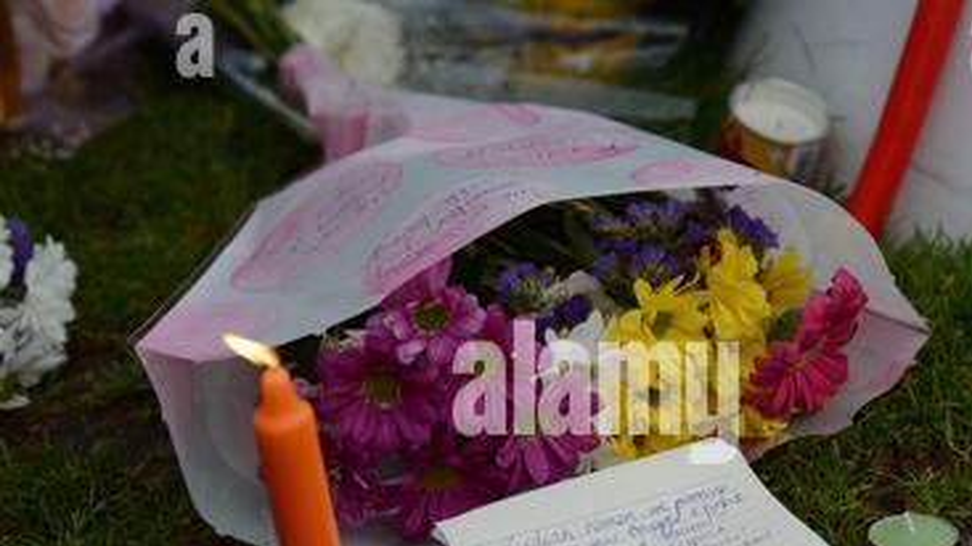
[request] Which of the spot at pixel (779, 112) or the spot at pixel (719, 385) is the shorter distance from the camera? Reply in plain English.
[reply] The spot at pixel (719, 385) is closer.
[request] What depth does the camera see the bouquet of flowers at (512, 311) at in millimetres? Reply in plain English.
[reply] It's about 946 mm away.
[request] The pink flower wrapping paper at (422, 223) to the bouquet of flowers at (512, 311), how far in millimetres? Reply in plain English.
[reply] Straight line: 55 mm.
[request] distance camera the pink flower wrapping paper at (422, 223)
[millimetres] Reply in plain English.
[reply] That's 930 mm.
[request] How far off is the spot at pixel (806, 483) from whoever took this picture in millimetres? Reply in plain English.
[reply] Approximately 982 mm.
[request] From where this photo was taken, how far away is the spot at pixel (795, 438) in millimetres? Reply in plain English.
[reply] About 1005 mm.
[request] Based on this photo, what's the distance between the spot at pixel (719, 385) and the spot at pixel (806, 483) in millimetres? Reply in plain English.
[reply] My estimate is 61 mm.
